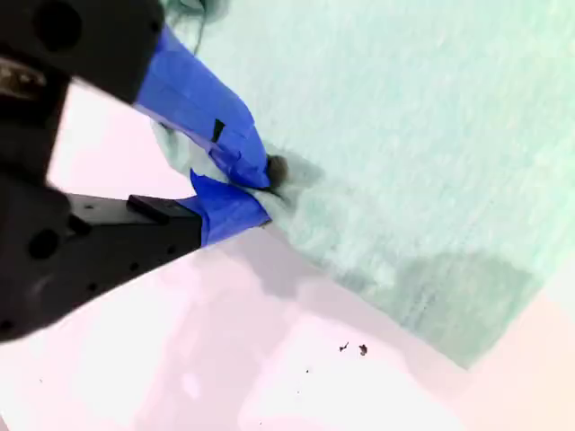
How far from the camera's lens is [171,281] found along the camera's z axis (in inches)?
7.81

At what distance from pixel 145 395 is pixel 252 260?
0.099m

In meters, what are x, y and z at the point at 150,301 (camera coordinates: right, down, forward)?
(-0.082, 0.054, 0.204)

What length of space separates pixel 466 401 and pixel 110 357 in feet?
0.591

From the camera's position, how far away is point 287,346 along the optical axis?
0.166m

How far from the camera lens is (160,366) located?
0.646 feet

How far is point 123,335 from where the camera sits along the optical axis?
21.1 centimetres

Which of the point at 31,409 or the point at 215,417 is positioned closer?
the point at 215,417

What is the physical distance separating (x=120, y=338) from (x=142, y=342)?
1.6cm

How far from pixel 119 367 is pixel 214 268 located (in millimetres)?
86

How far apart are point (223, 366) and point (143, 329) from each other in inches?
2.14

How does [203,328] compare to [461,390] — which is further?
[203,328]

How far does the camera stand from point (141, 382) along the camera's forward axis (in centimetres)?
20.1

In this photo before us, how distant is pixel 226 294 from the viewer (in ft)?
0.597

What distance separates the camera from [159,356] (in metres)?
0.198

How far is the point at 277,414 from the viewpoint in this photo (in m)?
0.164

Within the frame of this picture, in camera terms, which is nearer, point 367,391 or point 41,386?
point 367,391

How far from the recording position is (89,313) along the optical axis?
225mm

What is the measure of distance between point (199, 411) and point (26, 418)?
5.60 inches

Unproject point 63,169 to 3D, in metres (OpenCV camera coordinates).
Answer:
(-0.151, -0.026, 0.244)

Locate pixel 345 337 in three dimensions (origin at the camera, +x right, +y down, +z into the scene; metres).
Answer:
(0.015, 0.056, 0.152)
